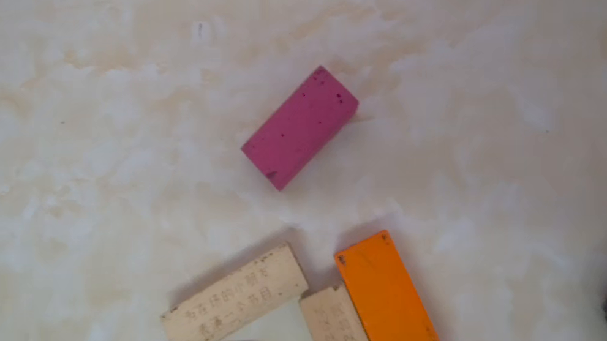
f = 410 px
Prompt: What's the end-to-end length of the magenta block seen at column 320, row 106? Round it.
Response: 6 cm

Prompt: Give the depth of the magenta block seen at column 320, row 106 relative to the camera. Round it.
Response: 21 cm

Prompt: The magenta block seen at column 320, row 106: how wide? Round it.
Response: 3 cm

